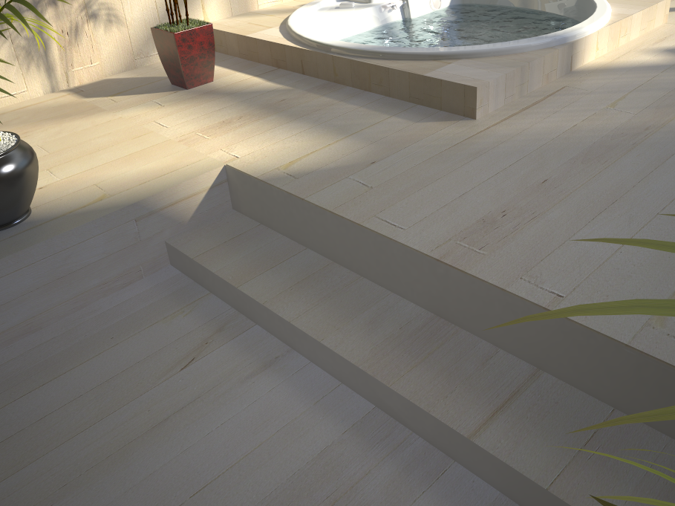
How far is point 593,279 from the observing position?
1515mm

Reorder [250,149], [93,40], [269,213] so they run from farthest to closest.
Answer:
[93,40] > [250,149] > [269,213]

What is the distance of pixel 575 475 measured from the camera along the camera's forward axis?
129cm

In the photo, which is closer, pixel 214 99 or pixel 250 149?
pixel 250 149

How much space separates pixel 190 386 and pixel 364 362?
1.52ft

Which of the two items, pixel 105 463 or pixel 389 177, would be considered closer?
pixel 105 463

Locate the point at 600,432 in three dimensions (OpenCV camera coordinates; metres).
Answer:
(0.54, 0.37, 1.37)

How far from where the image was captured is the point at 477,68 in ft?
8.14

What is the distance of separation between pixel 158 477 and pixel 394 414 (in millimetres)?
541

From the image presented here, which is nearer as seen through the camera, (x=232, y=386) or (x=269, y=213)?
(x=232, y=386)

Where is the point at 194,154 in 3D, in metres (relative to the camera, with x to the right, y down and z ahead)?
(-0.50, -0.35, 2.31)

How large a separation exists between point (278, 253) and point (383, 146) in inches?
21.1

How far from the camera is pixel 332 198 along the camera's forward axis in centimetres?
195

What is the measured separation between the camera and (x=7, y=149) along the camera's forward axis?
1851mm

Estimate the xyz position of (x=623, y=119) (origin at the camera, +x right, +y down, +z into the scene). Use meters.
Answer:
(1.01, -0.47, 2.27)

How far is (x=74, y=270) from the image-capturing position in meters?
1.98

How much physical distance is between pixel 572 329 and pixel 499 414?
0.24 m

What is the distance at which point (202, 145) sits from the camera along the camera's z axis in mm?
2375

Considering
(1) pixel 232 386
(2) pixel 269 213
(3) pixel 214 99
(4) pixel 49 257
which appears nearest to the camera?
(1) pixel 232 386

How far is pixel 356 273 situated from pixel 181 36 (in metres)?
1.51

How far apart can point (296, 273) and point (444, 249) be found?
48 cm

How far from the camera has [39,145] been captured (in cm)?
250

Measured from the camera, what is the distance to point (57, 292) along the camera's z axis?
1.96m
